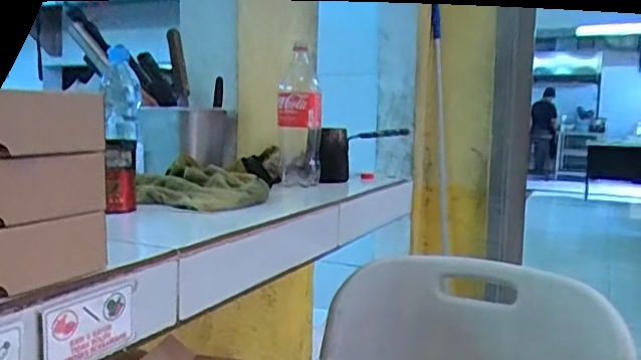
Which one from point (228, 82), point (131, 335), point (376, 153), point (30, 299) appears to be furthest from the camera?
point (376, 153)

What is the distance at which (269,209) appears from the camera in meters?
0.88

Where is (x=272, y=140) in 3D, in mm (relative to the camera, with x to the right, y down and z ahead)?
(-93, -77, 1128)

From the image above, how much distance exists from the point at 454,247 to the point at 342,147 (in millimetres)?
1600

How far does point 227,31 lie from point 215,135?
194mm

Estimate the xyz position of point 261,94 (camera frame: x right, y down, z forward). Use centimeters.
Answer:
(-11.0, -16.1, 108.7)

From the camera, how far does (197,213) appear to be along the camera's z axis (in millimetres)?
813

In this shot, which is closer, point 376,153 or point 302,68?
point 302,68

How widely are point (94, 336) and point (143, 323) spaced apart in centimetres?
6.0

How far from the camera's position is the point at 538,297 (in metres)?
0.97

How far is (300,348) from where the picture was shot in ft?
4.61

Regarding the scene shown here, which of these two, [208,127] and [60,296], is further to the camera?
[208,127]

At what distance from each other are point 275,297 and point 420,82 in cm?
117.3

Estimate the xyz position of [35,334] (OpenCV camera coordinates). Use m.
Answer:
(-0.224, 0.121, 0.456)

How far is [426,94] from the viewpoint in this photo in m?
2.24

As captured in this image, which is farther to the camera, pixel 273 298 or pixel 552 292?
pixel 273 298

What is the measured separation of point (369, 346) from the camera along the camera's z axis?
1014mm

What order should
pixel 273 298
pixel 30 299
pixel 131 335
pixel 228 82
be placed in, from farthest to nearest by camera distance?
pixel 273 298, pixel 228 82, pixel 131 335, pixel 30 299

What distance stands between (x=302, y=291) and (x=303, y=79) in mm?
541

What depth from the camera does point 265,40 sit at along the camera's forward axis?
1.06m

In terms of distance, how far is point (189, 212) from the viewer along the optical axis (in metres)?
0.81

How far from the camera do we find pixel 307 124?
3.461 feet
